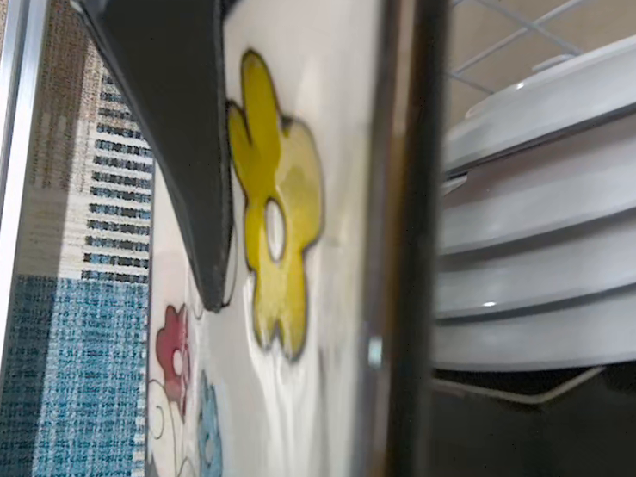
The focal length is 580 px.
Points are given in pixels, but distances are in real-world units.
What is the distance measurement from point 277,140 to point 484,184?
5.55 inches

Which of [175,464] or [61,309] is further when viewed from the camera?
[61,309]

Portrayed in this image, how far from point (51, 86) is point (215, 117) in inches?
20.02

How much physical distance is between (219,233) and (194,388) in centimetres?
5.8

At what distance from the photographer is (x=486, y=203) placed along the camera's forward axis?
206mm

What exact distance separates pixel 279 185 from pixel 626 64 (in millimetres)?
164

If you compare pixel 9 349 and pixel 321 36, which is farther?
pixel 9 349

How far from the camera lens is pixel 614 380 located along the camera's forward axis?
168 millimetres

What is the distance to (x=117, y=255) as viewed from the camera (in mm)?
559

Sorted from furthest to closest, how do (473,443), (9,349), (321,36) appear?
(9,349) → (473,443) → (321,36)

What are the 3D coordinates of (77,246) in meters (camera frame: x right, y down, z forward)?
(-0.224, 0.008, 0.545)

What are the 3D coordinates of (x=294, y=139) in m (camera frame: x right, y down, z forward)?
(-0.003, -0.012, 0.078)

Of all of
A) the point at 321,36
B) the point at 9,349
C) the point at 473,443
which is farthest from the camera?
the point at 9,349

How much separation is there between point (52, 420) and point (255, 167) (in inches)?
20.06

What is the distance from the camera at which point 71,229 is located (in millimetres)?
544

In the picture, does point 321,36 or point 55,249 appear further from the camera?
point 55,249

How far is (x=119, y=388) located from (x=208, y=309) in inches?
17.92

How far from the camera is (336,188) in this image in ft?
0.211

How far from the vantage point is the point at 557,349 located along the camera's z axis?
0.590ft

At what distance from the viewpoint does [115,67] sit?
0.315ft

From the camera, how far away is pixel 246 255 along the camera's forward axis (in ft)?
0.357

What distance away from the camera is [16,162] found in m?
0.483

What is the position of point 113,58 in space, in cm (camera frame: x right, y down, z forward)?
(-3.3, -2.7, 9.5)
